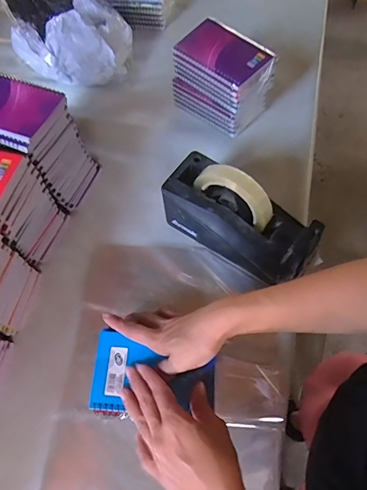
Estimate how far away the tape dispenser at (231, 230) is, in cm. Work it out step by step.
Endpoints: (165, 181), (309, 264)
Real span ≈ 21.5 cm
Apparent span = √((309 − 165)² + (264 − 181)²) = 166 px
Focal length ≈ 380 px
Depth = focal length × real span ÷ apparent span = 380 × 21.5 ÷ 166 = 49.2 cm
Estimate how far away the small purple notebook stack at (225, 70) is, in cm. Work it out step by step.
Endpoints: (172, 48), (265, 102)
Real span ≈ 17.1 cm
Apparent span = √((265 − 172)² + (102 − 48)²) = 108 px
Depth = focal length × real span ÷ apparent span = 380 × 17.1 ÷ 108 = 60.2 cm
